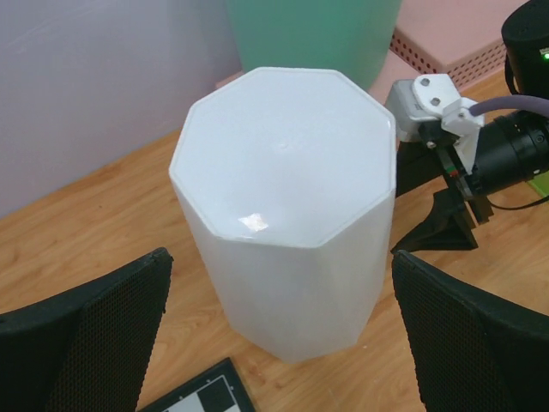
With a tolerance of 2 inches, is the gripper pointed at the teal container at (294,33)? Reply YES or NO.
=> NO
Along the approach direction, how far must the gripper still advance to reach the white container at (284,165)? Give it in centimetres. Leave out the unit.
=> 9
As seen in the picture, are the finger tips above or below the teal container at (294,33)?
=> below
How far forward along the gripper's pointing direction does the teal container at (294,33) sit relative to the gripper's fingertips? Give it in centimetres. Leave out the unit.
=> 33
